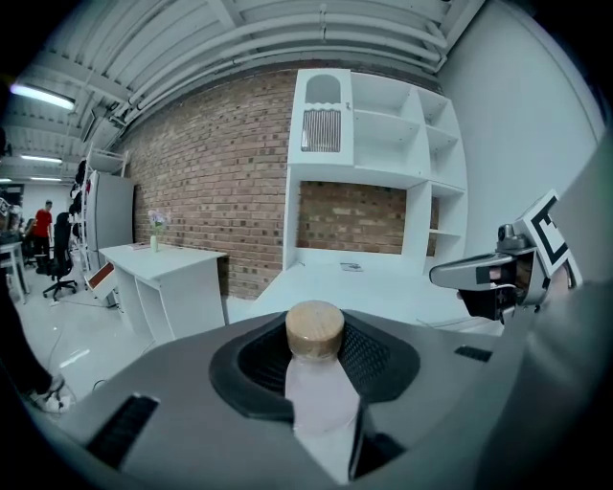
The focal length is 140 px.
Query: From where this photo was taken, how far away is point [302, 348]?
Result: 8.5 centimeters
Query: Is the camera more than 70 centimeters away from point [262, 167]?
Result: yes
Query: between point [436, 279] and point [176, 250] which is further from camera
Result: point [176, 250]
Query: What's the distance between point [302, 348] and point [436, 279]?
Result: 18.8 centimeters
